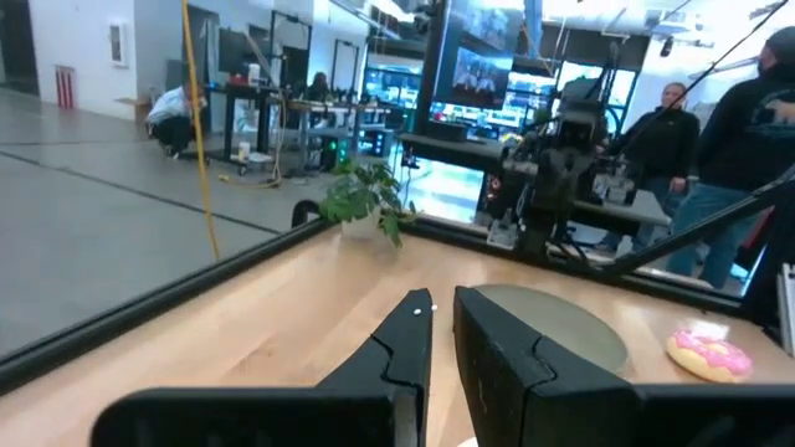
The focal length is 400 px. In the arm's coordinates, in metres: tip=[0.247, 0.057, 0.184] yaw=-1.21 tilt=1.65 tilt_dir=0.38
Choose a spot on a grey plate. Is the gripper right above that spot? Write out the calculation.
Grey plate: at (545, 316)
Where the gripper would land: below the picture
Gap right in the picture ≈ 0.203 m
Gap up in the picture ≈ 0.365 m
Picture right, in the arm's axes = (cos(yaw), sin(yaw)) = (cos(-1.21), sin(-1.21)) = (0.353, -0.936)
Picture up, in the arm's axes = (-sin(yaw), cos(yaw)) = (0.936, 0.353)
Move = gap right · picture right + gap up · picture up = 0.203 · (0.353, -0.936) + 0.365 · (0.936, 0.353) = (0.413, -0.061) m
Goal = tip + move = (0.247, 0.057) + (0.413, -0.061) = (0.660, -0.004) m
Length of the move = √(0.413² + (-0.061)²) = 0.417 m
Lined up (within 0.02 m)? 0.417 ≥ 0.02, so no
